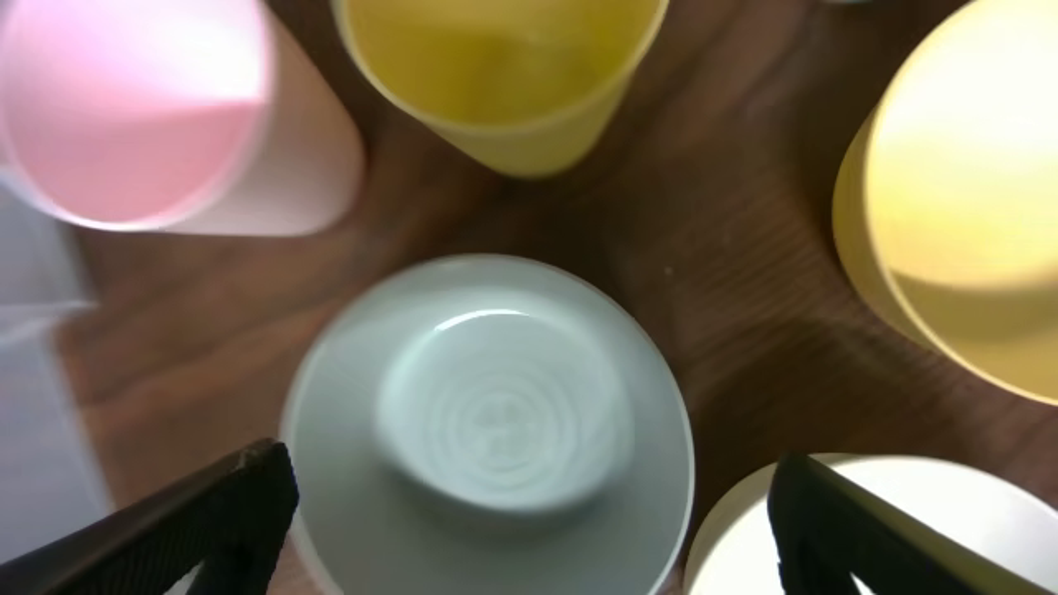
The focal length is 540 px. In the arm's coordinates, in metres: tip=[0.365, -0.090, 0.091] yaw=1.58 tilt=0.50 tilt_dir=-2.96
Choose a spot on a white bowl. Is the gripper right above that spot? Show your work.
White bowl: at (486, 430)
Going straight down, the gripper lands at: (550, 407)
Offset right in the image ~ -0.024 m
Offset up in the image ~ -0.009 m
Image right, in the arm's axes = (cos(yaw), sin(yaw)) = (cos(1.58), sin(1.58)) = (-0.009, 1.000)
Image up, in the arm's axes = (-sin(yaw), cos(yaw)) = (-1.000, -0.009)
Move = offset right * image right + offset up * image up = -0.024 * (-0.009, 1.000) + (-0.009) * (-1.000, -0.009) = (0.009, -0.024) m
Target = tip + move = (0.365, -0.090) + (0.009, -0.024) = (0.374, -0.114) m
Length of the move = sqrt(0.009**2 + (-0.024)**2) = 0.026 m
Lined up (within 0.02 m)? 0.026 >= 0.02, so no
